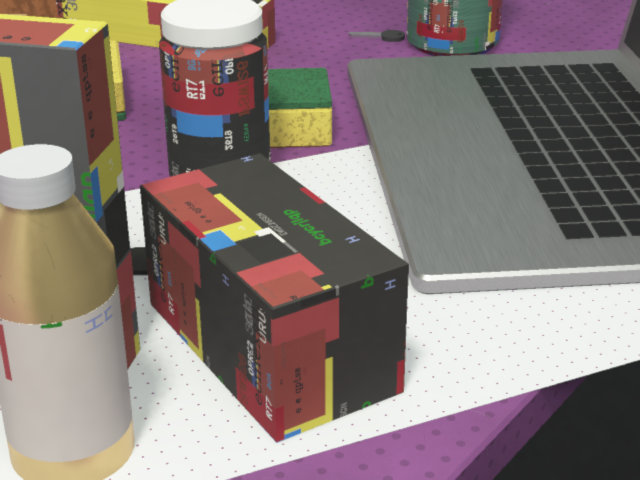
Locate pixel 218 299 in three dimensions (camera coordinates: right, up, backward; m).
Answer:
(-0.046, -0.027, -0.522)

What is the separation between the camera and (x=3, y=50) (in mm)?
466

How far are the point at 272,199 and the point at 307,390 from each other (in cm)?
10.2

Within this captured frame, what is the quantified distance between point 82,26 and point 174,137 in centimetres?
22.2

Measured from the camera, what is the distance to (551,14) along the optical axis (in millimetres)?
1020

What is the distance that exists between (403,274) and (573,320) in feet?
0.43

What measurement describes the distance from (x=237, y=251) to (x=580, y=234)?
0.744 ft

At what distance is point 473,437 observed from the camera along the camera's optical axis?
51.2 cm

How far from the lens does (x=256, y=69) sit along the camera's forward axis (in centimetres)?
68.3

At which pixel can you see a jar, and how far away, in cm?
(214, 83), 67.2 cm

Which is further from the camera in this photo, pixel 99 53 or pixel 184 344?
pixel 184 344

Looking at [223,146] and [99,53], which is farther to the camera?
[223,146]

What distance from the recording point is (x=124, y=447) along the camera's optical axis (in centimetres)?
49.4

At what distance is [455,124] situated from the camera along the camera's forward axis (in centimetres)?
78.2

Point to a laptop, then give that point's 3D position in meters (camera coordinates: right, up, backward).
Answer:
[509, 164], at (0.120, 0.048, -0.727)

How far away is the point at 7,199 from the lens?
432mm

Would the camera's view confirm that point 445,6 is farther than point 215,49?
Yes

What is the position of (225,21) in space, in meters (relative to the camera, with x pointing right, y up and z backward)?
(-0.055, 0.127, -0.664)

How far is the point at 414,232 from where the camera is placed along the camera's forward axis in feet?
2.13
